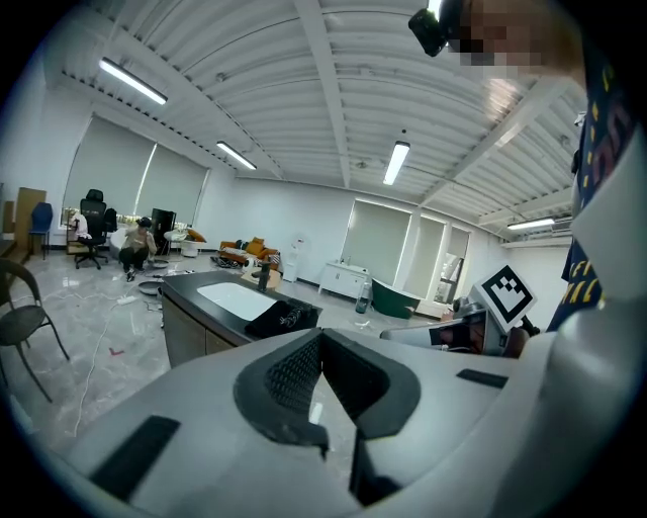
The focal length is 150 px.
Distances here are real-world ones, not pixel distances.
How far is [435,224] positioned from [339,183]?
284.2 cm

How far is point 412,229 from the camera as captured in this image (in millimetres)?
3675

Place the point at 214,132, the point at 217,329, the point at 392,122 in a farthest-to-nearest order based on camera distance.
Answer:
the point at 214,132
the point at 392,122
the point at 217,329

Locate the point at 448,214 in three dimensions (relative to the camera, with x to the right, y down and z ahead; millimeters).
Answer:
(3314, -1045, 3211)

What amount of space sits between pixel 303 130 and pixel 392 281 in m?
3.96

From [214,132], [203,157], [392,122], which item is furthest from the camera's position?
[203,157]

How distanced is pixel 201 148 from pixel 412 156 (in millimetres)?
5083

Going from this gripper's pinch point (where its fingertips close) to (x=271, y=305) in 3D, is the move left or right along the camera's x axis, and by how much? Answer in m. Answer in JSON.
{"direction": "left", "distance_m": 0.280}

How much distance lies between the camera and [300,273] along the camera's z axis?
13.684 ft

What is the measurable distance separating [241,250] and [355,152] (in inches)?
150.55

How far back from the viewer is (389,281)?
3839 mm

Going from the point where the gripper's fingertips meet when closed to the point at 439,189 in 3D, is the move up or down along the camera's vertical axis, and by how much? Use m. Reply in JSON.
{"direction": "up", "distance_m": 1.346}

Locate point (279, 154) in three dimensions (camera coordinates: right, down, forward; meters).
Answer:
(-0.942, -2.335, 3.094)

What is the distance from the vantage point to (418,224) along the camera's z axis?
3.65 m

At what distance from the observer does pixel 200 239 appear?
3.48m

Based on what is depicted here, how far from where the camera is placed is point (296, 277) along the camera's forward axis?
4191 mm

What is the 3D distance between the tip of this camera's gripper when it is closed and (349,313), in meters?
3.00

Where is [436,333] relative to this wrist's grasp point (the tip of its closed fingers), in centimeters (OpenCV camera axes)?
(12.1, 3.3, 2.5)

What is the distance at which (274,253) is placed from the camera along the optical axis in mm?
4065

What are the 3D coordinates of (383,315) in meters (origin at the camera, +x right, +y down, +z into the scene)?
(1.403, 1.331, 3.119)

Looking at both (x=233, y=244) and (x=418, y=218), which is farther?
(x=233, y=244)

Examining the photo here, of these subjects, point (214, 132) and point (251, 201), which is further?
point (251, 201)

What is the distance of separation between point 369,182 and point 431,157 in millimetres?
1741

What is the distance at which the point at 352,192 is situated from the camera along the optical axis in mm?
3930

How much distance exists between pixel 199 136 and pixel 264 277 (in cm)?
412.9

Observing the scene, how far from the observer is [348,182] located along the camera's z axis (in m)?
3.49

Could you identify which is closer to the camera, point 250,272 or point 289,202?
point 250,272
